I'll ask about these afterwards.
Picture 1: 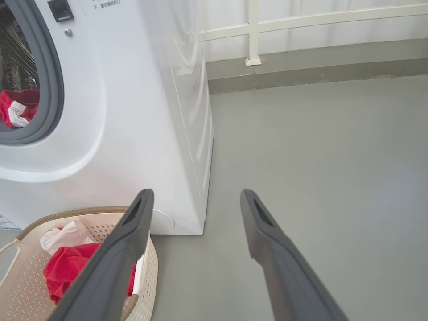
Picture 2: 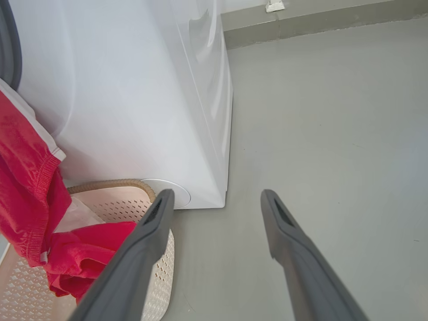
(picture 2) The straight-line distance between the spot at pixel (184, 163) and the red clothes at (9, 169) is 23 cm.
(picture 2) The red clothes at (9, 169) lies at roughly 28 cm from the camera.
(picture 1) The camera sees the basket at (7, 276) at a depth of 35 cm.
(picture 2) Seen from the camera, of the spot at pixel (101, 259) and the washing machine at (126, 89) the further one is the spot at pixel (101, 259).
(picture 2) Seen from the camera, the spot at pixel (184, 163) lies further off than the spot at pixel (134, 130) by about 4 cm.
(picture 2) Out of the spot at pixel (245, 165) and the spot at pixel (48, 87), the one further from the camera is the spot at pixel (245, 165).
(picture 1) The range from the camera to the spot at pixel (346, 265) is 43 cm.
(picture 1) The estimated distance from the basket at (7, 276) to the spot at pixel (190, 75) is 51 cm.
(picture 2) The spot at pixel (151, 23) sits 18 cm from the camera.
